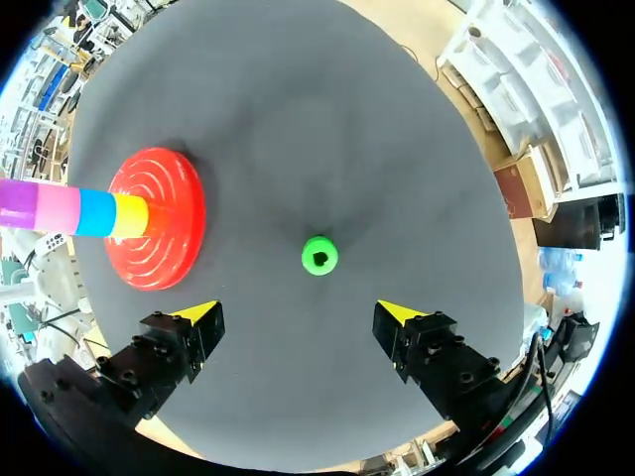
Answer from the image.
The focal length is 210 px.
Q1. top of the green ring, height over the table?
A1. roughly 5.3 centimeters

